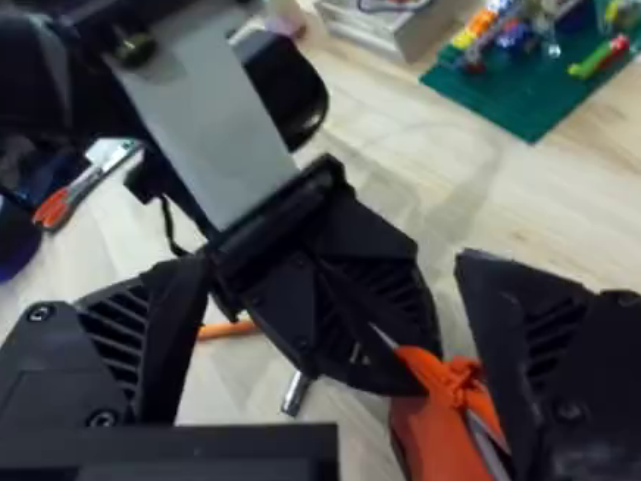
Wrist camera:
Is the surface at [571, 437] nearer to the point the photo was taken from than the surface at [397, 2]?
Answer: yes
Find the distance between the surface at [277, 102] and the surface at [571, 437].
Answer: 27.0 cm
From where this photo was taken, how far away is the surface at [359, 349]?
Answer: 27.0 cm
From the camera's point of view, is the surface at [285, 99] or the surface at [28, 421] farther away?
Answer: the surface at [285, 99]
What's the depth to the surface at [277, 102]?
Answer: 33.2 cm
